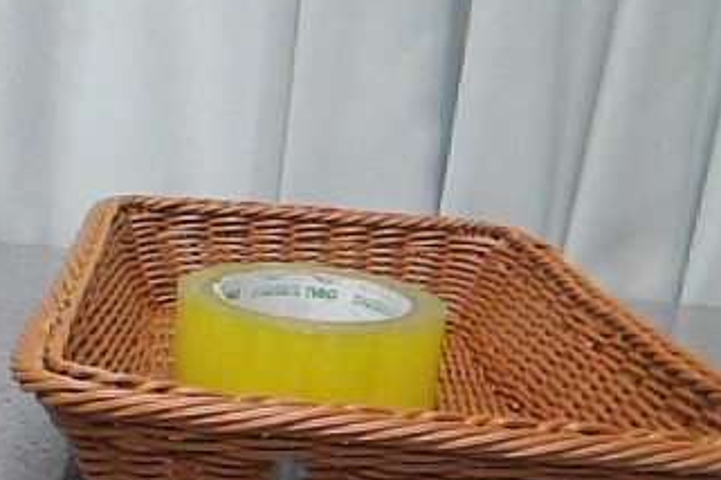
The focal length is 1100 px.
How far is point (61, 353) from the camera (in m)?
0.340
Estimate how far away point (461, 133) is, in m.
0.765
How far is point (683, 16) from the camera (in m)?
0.765
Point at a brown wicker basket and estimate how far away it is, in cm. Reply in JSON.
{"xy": [580, 438], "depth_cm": 31.6}
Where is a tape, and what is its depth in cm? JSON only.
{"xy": [320, 333], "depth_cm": 40.2}
